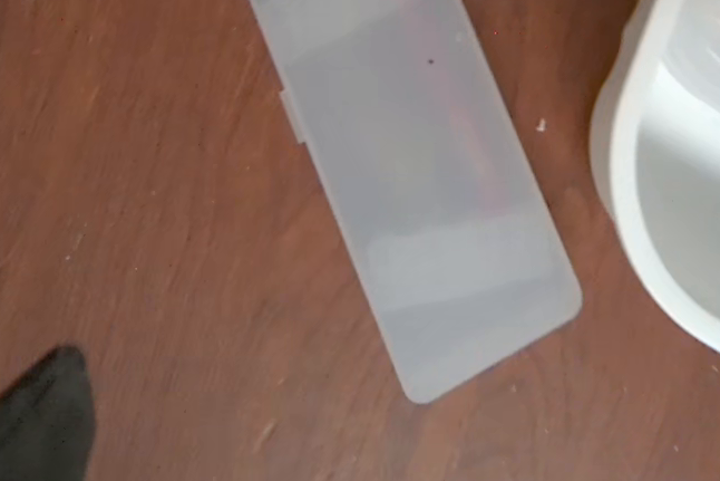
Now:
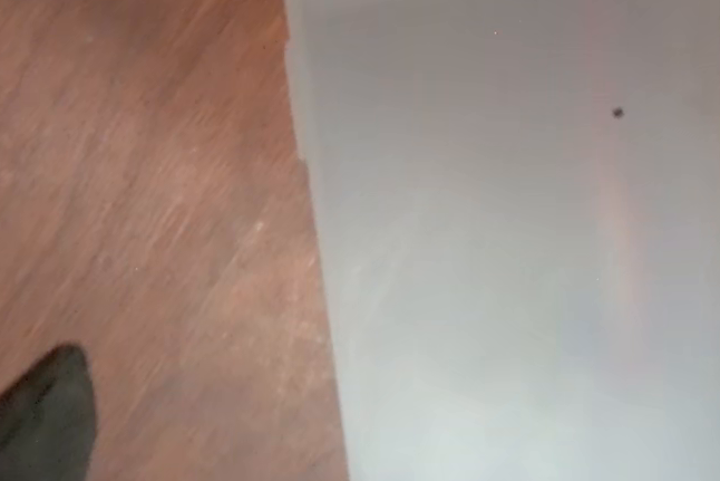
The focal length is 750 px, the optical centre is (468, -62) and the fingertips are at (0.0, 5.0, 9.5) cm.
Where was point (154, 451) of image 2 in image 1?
[266, 345]
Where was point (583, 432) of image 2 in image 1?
[470, 231]
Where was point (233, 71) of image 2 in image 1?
[257, 120]
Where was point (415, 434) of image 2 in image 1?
[390, 262]
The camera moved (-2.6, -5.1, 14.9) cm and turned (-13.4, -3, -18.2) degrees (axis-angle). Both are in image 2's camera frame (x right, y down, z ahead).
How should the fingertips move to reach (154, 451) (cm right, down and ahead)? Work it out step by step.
In image 1: (266, 345)
Lens distortion: small
Corrected for the turn = (266, 345) rotated by (13.4, 3, 18.2) degrees = (242, 72)
Shift in y = 72 - 451 = -379 px
Pixels from centre = 72 - (-62) = 134 px
Depth = (focal length * move down - pixels from centre * move ahead) / shift = (750 * (-5.1) - 134 * 14.9) / (-379) = (-3825 - 1996.6) / (-379) = -5821.6 / (-379) = 15.4 cm
Right of the camera: about -6.5 cm
Down from the camera: about 9.8 cm
Offset = (right, down, depth) - fingertips = (-6.5, 9.8, 15.4) - (0.0, 5.0, 9.5) = (-6.5, 4.8, 5.9) cm
If I closed now, would that point be between the fingertips? no
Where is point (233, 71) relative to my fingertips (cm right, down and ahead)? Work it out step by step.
In image 1: (257, 120)
Lens distortion: small, but non-square pixels can throw off triangulation
Estimated depth: about 14.0 cm
Right of the camera: about -4.4 cm
Down from the camera: about 2.3 cm
Offset = (right, down, depth) - fingertips = (-4.4, 2.3, 14.0) - (0.0, 5.0, 9.5) = (-4.4, -2.7, 4.5) cm
If I closed now, would that point be between the fingertips? no
